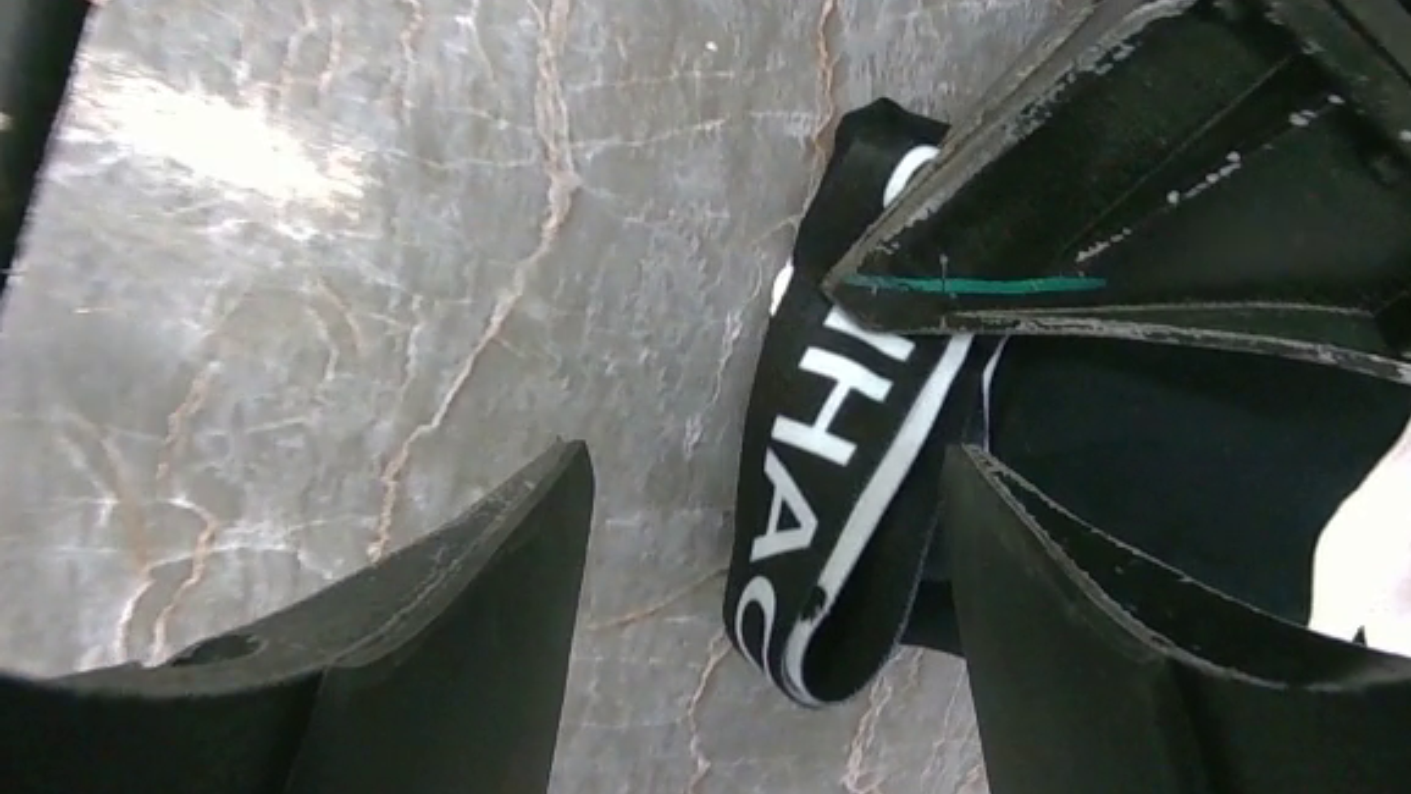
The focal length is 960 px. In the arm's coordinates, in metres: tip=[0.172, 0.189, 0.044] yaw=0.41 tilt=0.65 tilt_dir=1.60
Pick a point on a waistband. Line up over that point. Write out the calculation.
Waistband: at (843, 458)
Where the gripper would land: (713, 398)
Gap right in the image ≈ 0.018 m
Gap up in the image ≈ -0.004 m
Image right, in the arm's axes = (cos(yaw), sin(yaw)) = (cos(0.41), sin(0.41)) = (0.917, 0.399)
Image up, in the arm's axes = (-sin(yaw), cos(yaw)) = (-0.399, 0.917)
Move = gap right · image right + gap up · image up = 0.018 · (0.917, 0.399) + (-0.004) · (-0.399, 0.917) = (0.018, 0.004) m
Goal = tip + move = (0.172, 0.189) + (0.018, 0.004) = (0.190, 0.193) m
Distance to move = √(0.018² + 0.004²) = 0.018 m
Lined up to begin with (within 0.02 m)? 0.018 < 0.02, so yes
